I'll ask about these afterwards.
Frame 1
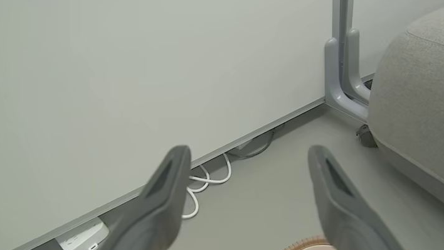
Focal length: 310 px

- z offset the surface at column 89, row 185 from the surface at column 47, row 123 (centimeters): 8.7
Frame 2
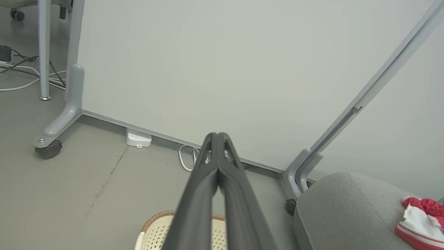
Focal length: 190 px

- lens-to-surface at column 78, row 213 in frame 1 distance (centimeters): 66.8
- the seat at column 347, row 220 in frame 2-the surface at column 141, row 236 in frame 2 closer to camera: surface at column 141, row 236 in frame 2
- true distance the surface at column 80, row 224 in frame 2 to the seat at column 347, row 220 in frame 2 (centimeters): 71.2
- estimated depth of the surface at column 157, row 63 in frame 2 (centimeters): 61.6
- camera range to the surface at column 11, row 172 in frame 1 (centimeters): 57.3
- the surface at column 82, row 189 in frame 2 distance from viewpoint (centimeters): 54.7
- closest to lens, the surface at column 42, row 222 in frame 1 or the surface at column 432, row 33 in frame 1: surface at column 432, row 33 in frame 1
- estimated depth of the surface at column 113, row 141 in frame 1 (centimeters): 63.1
